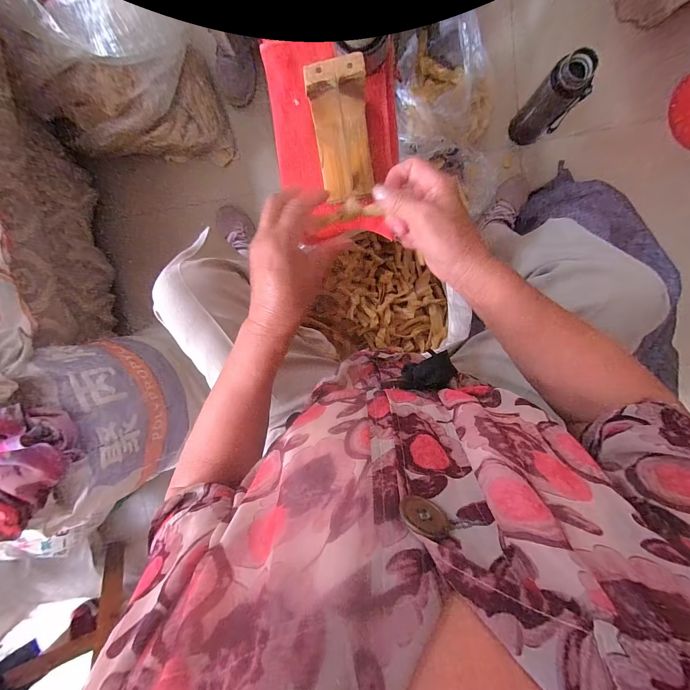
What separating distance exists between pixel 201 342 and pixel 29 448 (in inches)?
11.33

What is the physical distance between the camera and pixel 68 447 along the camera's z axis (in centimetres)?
45.2

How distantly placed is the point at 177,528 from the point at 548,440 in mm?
301

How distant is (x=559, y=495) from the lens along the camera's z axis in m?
0.189

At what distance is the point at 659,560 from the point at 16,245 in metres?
0.852

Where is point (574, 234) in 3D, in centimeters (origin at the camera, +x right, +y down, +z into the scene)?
(37.5, -18.0, 49.9)

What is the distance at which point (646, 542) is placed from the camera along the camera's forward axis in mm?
163

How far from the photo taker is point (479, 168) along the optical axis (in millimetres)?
643

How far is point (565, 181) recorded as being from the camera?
69.1 cm

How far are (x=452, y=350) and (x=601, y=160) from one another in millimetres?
934

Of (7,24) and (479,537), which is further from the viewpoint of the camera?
(7,24)

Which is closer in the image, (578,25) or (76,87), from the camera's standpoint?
(76,87)

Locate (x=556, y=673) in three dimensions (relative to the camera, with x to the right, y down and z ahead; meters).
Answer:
(0.082, 0.127, 0.118)

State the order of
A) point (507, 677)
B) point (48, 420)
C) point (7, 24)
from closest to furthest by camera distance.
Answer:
1. point (507, 677)
2. point (48, 420)
3. point (7, 24)

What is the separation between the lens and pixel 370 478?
0.204m

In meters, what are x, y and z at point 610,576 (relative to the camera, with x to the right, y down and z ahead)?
(0.131, 0.114, 0.150)

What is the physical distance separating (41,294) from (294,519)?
0.671 metres

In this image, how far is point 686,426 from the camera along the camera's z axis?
0.229 m

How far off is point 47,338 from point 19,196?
0.825 ft

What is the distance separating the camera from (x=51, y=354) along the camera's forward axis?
1.561 ft

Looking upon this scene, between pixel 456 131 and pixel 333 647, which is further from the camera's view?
pixel 456 131

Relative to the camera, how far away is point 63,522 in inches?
18.05

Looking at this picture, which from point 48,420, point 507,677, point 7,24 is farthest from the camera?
point 7,24
